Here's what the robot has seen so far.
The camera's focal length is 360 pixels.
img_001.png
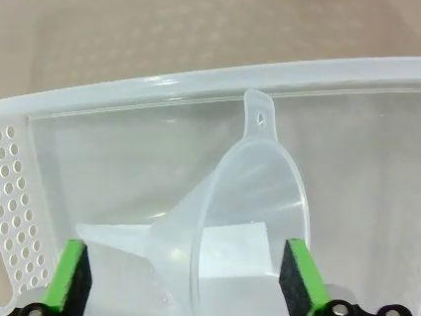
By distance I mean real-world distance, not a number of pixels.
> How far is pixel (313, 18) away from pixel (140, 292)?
Approx. 0.207 metres.
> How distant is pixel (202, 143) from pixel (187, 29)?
Approx. 0.063 metres.
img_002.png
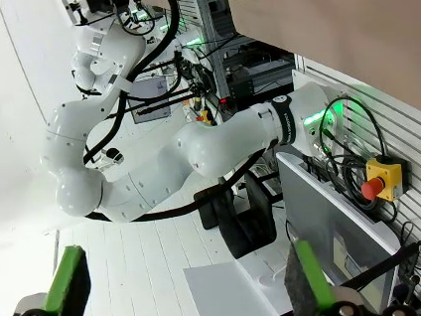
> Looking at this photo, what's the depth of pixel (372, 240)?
Approx. 0.771 metres.
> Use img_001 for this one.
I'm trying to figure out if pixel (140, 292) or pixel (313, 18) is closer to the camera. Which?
Pixel (313, 18).
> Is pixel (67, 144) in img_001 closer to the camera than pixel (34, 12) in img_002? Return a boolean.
True
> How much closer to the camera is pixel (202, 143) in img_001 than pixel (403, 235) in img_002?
0.541 metres.
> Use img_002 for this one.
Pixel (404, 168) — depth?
Approx. 0.680 metres.
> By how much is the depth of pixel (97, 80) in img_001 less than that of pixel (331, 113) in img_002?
0.665 metres.
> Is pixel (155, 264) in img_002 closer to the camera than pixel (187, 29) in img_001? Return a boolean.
False
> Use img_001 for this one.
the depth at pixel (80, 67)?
Approx. 0.205 metres.
